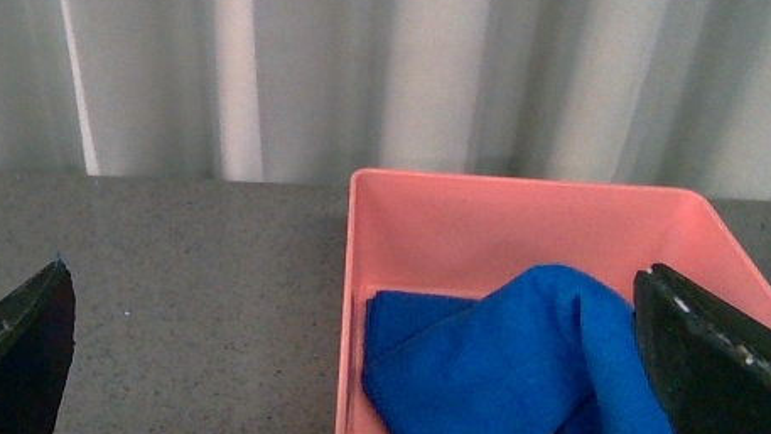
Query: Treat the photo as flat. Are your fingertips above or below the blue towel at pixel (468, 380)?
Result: In the photo, the fingertips are above the blue towel at pixel (468, 380).
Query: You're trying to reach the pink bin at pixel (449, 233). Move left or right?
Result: Right, judging by the image.
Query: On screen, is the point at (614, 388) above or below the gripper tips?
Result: The point at (614, 388) appears below the gripper tips in the photo.
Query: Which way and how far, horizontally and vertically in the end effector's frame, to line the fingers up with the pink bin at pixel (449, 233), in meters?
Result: Shift 0.115m right and 0.256m down.
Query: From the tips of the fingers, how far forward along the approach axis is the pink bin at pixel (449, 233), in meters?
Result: 0.331m or so.
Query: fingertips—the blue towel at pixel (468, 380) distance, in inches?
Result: My estimate: 13.9in.
